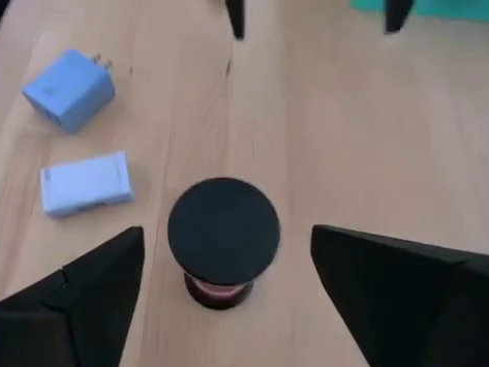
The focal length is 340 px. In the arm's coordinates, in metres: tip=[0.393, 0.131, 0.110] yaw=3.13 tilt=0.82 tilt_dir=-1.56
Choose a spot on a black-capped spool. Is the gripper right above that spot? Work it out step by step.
Black-capped spool: pixel (223, 225)
Where the gripper would land: (228, 259)
Error right in the picture ≈ -0.001 m
Error up in the picture ≈ 0.014 m
Picture right, in the arm's axes = (cos(yaw), sin(yaw)) = (cos(3.13), sin(3.13)) = (-1.000, 0.012)
Picture up, in the arm's axes = (-sin(yaw), cos(yaw)) = (-0.012, -1.000)
Move = error right · picture right + error up · picture up = -0.001 · (-1.000, 0.012) + 0.014 · (-0.012, -1.000) = (0.001, -0.014) m
New position = tip + move = (0.393, 0.131) + (0.001, -0.014) = (0.394, 0.117) m
Distance to move = √(0.001² + (-0.014)²) = 0.014 m
Lined up (within 0.02 m)? 0.014 < 0.02, so yes
